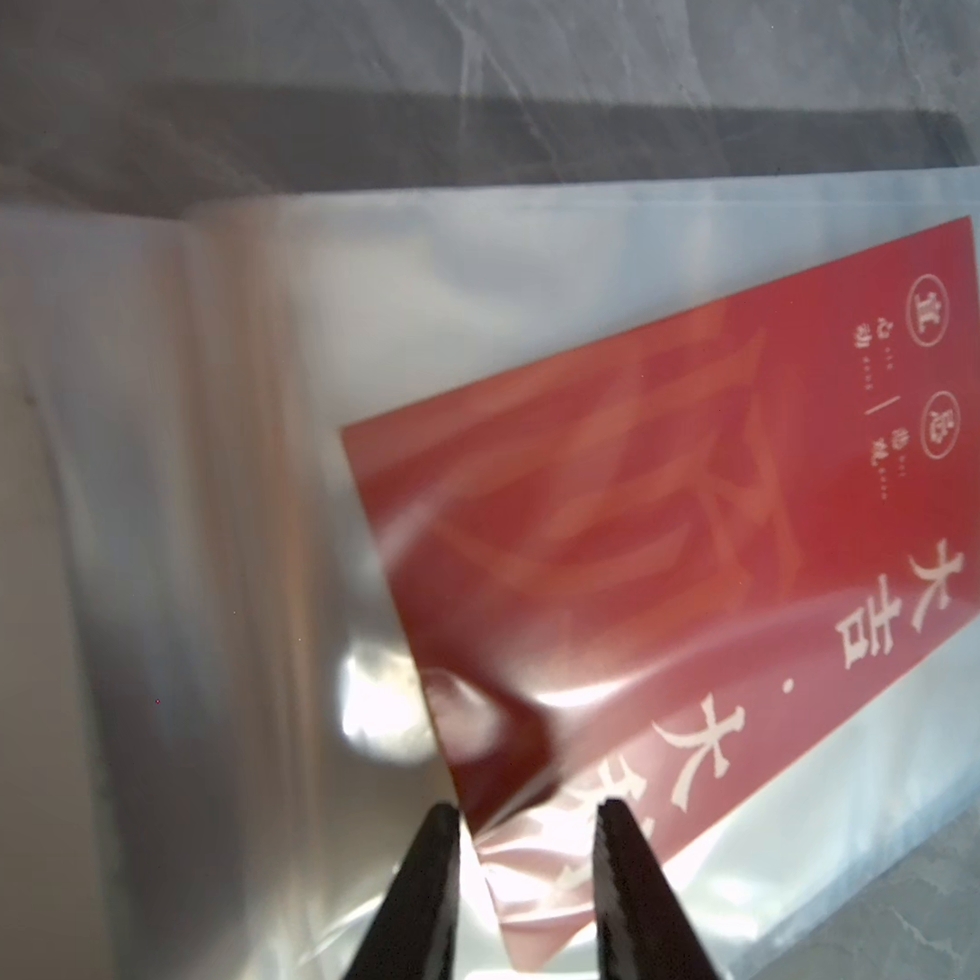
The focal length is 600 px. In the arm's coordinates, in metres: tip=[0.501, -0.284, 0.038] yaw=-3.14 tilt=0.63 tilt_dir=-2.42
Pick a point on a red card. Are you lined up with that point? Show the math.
Red card: at (669, 539)
Going straight down, the gripper lands at: (514, 811)
Error right in the image ≈ 0.029 m
Error up in the image ≈ 0.042 m
Image right, in the arm's axes = (cos(yaw), sin(yaw)) = (cos(-3.14), sin(-3.14)) = (-1.000, -0.002)
Image up, in the arm's axes = (-sin(yaw), cos(yaw)) = (0.002, -1.000)
Move = error right × image right + error up × image up = 0.029 × (-1.000, -0.002) + 0.042 × (0.002, -1.000) = (-0.029, -0.042) m
Target = tip + move = (0.501, -0.284) + (-0.029, -0.042) = (0.472, -0.326) m
Distance to move = √((-0.029)² + (-0.042)²) = 0.051 m
Lined up (within 0.02 m)? 0.051 ≥ 0.02, so no
